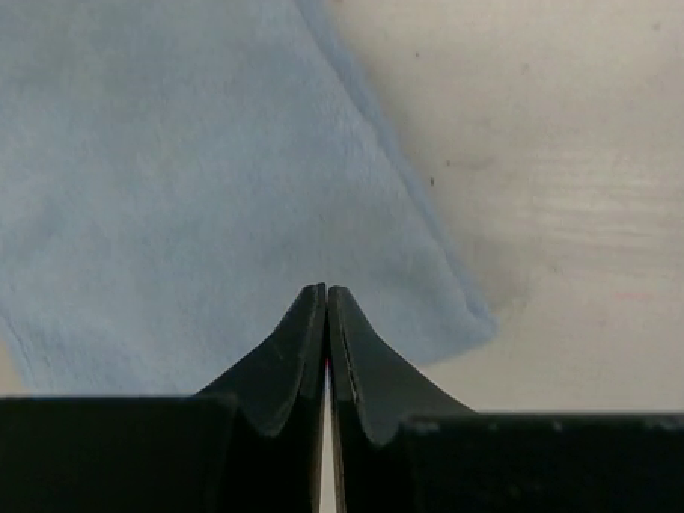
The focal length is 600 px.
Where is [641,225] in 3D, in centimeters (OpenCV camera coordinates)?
(10.0, -1.0, 19.8)

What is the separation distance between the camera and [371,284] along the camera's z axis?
0.721ft

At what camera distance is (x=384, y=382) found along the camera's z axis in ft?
0.28

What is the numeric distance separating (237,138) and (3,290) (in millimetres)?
125

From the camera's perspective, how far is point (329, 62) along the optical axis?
19.4 centimetres

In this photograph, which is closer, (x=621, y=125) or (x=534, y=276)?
(x=621, y=125)

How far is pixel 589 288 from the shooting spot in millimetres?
208

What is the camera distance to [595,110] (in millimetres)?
187

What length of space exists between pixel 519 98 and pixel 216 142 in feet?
0.34

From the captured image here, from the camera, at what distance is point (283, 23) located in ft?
0.63

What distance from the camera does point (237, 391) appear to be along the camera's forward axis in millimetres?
83

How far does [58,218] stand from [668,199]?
221 millimetres

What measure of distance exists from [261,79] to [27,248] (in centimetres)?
12.0

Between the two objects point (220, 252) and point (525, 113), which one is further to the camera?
point (220, 252)

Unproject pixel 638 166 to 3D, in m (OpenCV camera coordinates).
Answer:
(0.096, -0.029, 0.191)

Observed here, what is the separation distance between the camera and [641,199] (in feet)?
0.64

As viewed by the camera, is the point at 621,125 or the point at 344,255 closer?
the point at 621,125
